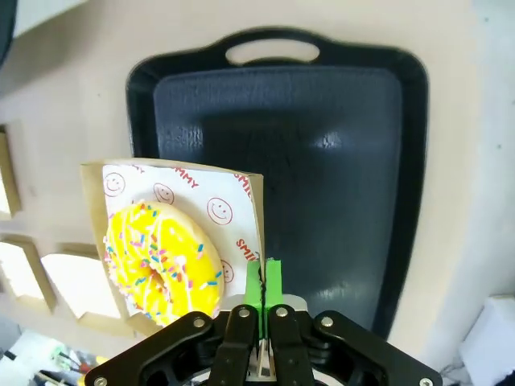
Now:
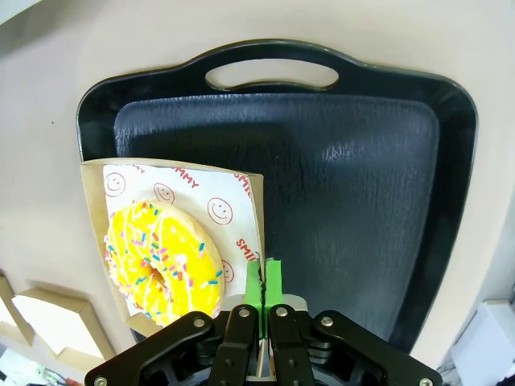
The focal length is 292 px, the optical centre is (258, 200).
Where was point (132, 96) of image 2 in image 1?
[168, 71]
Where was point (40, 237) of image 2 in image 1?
[75, 197]
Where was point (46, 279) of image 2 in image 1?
[75, 239]
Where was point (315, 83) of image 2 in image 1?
[305, 58]
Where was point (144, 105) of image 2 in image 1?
[177, 78]
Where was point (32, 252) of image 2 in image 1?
[65, 214]
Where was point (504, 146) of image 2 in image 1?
[467, 106]
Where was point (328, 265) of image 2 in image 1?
[323, 206]
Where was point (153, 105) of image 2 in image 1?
[184, 78]
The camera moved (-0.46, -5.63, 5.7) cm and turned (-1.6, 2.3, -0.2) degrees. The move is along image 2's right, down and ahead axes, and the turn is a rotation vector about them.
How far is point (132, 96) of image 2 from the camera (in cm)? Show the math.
In image 1: (168, 71)
Lens distortion: too large to triangulate
Depth by eye ≈ 19.0 cm
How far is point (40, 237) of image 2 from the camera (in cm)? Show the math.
In image 1: (75, 197)
Lens distortion: too large to triangulate
Depth by eye ≈ 26.9 cm
